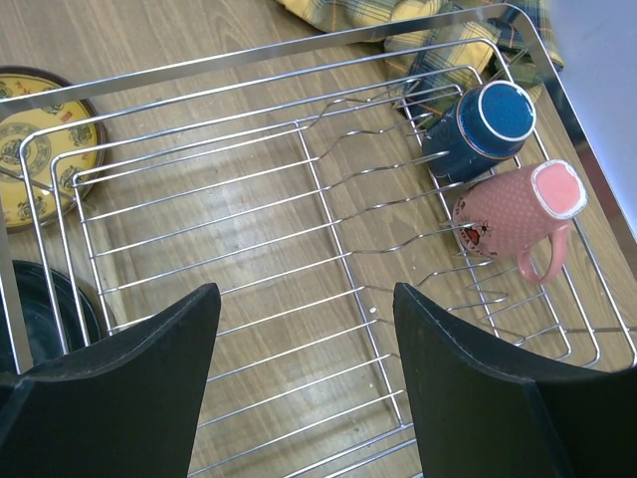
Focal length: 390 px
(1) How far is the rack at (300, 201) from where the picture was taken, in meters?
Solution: 0.368 meters or so.
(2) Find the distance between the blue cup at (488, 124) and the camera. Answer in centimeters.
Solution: It's roughly 28.9 centimeters from the lens.
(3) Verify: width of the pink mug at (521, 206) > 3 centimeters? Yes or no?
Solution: Yes
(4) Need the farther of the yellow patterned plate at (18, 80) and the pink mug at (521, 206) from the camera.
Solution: The yellow patterned plate is more distant.
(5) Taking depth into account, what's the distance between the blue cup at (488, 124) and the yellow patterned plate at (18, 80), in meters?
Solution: Best guess: 0.402 meters.
